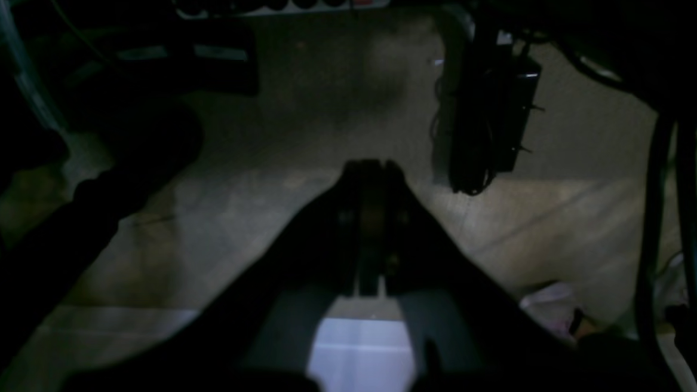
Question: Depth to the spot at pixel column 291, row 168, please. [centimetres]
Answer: 60.2

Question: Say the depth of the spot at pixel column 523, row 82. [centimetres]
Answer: 40.9

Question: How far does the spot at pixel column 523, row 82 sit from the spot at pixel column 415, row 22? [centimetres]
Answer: 16.6

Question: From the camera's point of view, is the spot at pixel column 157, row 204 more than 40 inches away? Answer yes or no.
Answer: no

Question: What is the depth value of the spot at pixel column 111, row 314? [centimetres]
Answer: 82.1

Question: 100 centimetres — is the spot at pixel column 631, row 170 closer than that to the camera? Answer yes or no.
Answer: yes

